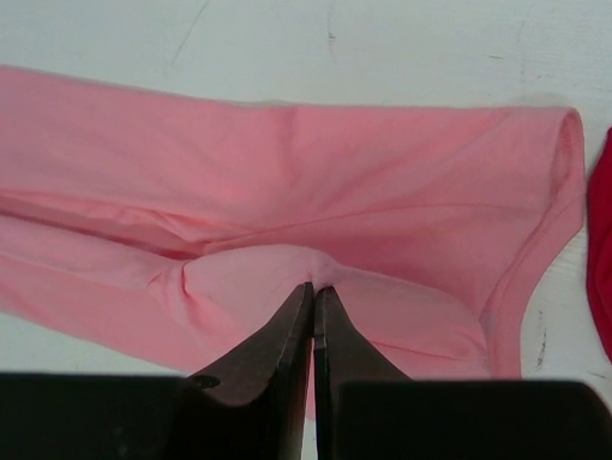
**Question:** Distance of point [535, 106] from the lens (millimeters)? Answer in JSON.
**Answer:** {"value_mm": 264}

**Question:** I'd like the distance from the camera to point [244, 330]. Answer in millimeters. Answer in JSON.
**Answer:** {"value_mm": 315}

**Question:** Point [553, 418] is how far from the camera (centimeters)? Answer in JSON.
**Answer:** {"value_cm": 3.0}

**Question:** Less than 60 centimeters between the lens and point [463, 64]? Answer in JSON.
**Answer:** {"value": true}

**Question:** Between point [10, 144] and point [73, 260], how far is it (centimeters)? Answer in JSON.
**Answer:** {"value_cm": 11.7}

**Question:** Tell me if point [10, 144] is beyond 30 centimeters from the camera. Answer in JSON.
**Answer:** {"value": true}

